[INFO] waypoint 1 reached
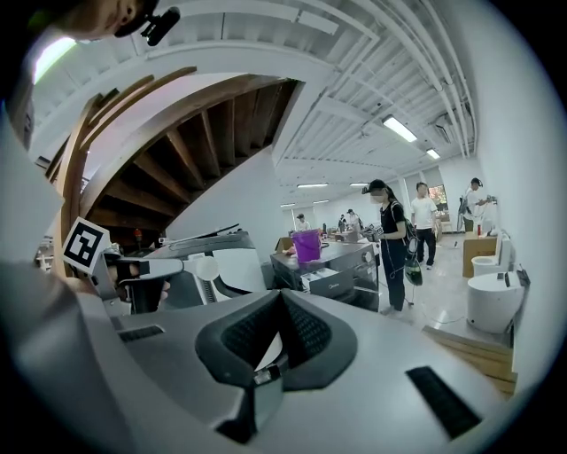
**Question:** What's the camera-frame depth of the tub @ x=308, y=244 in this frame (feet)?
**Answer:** about 2.3 ft

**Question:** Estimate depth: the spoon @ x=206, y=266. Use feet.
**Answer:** about 0.8 ft

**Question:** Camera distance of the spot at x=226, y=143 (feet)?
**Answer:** about 4.3 ft

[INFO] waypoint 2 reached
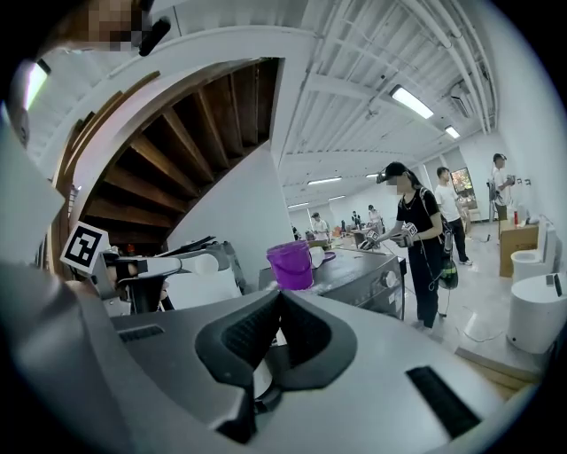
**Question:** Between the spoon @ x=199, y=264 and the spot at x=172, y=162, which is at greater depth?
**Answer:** the spot at x=172, y=162

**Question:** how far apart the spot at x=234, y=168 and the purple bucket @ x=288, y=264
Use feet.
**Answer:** about 5.7 ft

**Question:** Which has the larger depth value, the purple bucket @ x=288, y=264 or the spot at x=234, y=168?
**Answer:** the spot at x=234, y=168

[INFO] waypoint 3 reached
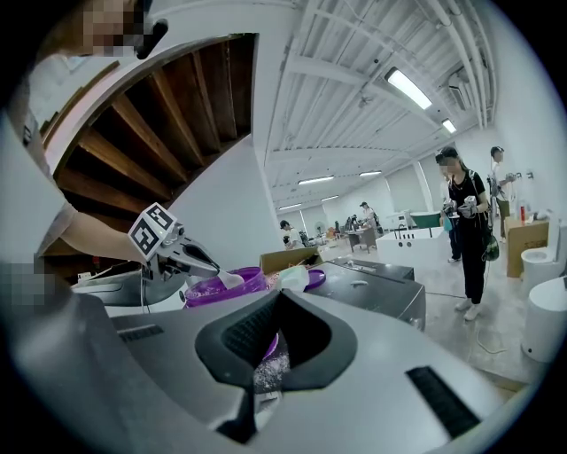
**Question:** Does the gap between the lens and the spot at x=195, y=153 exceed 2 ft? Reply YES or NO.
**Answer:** YES

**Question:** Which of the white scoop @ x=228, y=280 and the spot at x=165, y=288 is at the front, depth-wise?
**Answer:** the white scoop @ x=228, y=280

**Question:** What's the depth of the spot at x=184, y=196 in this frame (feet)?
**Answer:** about 4.4 ft

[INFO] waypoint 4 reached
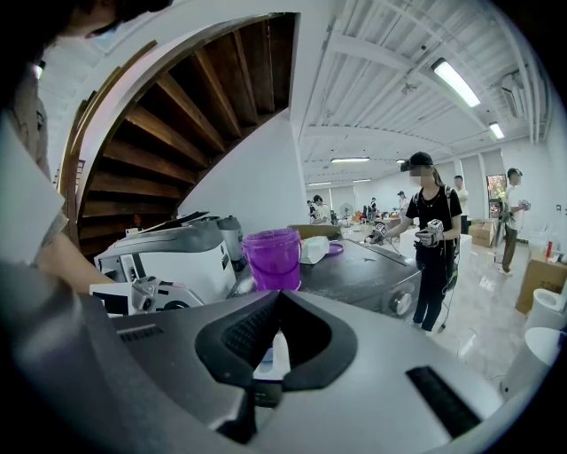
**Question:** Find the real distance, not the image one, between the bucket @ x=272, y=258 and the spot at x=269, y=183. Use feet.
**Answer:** about 4.8 ft

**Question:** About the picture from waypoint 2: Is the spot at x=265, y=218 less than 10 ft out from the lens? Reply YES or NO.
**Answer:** YES

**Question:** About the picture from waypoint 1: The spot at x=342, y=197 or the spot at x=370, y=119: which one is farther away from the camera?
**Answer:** the spot at x=342, y=197

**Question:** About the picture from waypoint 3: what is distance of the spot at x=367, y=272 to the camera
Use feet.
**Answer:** about 1.4 ft

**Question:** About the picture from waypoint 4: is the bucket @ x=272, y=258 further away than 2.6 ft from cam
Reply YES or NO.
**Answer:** NO

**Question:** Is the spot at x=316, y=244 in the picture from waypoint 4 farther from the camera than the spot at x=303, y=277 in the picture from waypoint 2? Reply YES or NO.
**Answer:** YES

